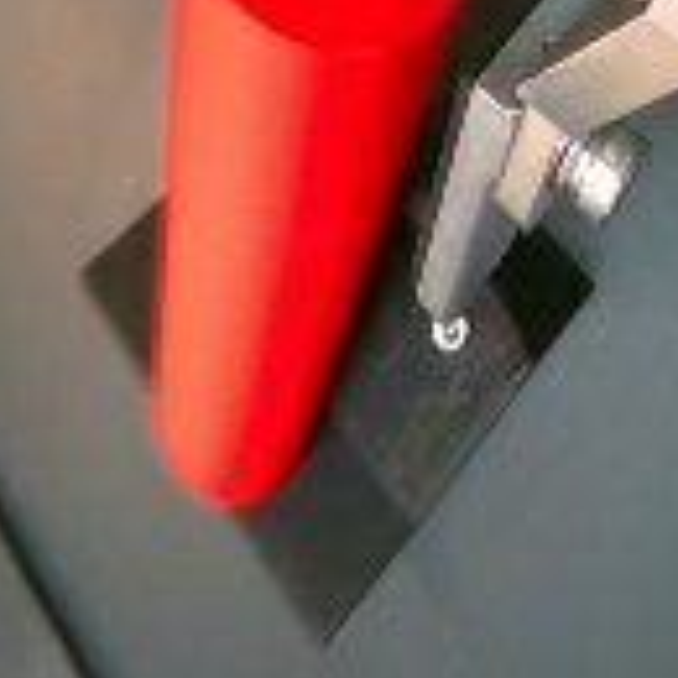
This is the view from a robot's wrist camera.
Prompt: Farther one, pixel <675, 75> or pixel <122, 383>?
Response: Pixel <122, 383>

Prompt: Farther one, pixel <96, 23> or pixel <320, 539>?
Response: Pixel <96, 23>

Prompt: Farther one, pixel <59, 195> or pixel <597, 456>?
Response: Pixel <59, 195>

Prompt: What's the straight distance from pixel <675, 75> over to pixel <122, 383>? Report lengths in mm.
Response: 251 millimetres

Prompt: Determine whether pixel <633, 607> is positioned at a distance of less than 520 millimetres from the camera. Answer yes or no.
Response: Yes

